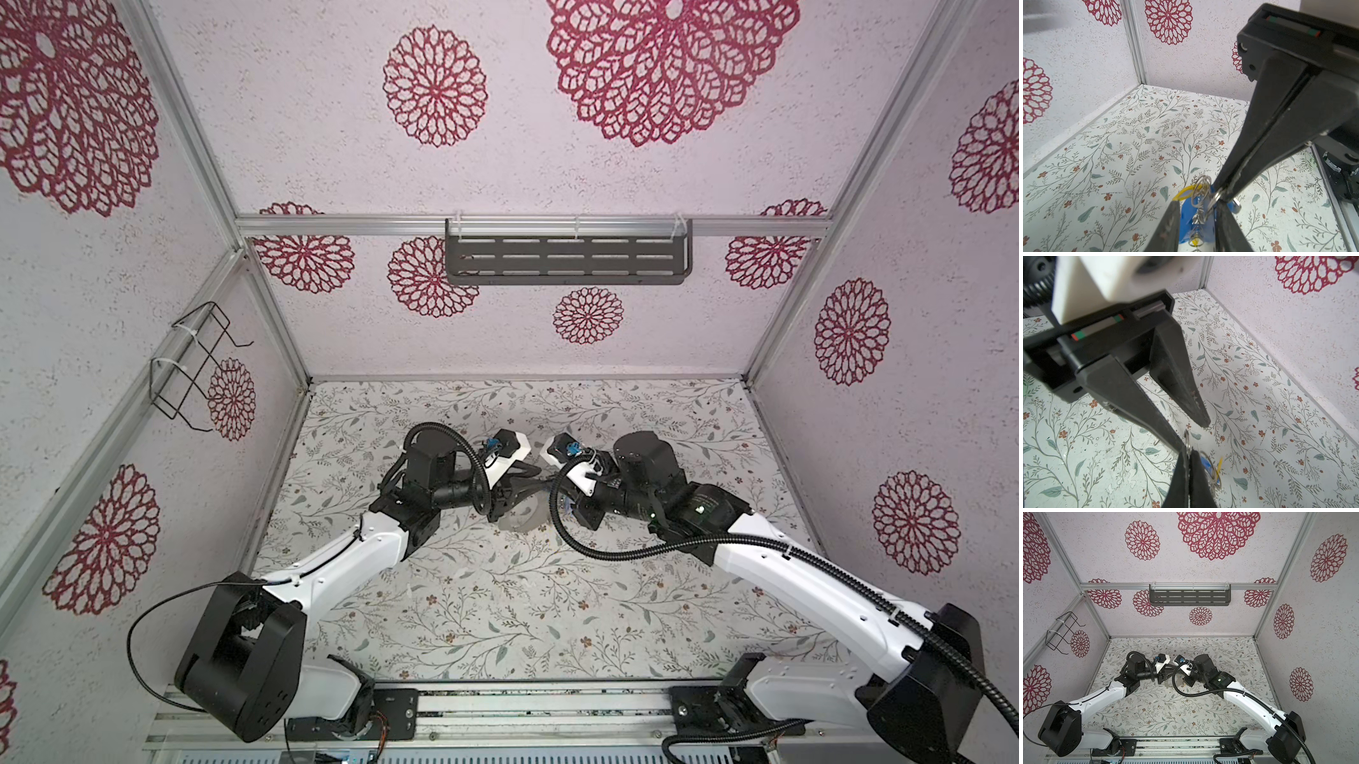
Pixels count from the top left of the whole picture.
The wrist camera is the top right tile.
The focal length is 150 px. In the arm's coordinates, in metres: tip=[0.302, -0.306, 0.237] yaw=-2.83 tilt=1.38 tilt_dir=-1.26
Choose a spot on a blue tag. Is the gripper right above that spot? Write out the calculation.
Blue tag: at (1186, 217)
Where the gripper would land: (1196, 208)
Gap right in the image ≈ -0.005 m
Gap up in the image ≈ -0.009 m
Image right, in the arm's axes = (cos(yaw), sin(yaw)) = (cos(-2.83), sin(-2.83)) = (-0.952, -0.307)
Image up, in the arm's axes = (-sin(yaw), cos(yaw)) = (0.307, -0.952)
Move = gap right × image right + gap up × image up = -0.005 × (-0.952, -0.307) + (-0.009) × (0.307, -0.952) = (0.002, 0.010) m
New position = tip + move = (0.302, -0.306) + (0.002, 0.010) = (0.304, -0.296) m
Distance to move = √(0.002² + 0.010²) = 0.010 m
Lined up (within 0.02 m)? 0.010 < 0.02, so yes
